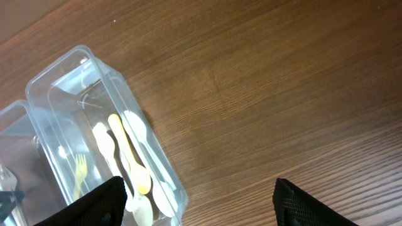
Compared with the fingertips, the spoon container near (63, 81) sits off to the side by 24.1 cm to the left.
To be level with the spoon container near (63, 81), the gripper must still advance 27.2 cm.
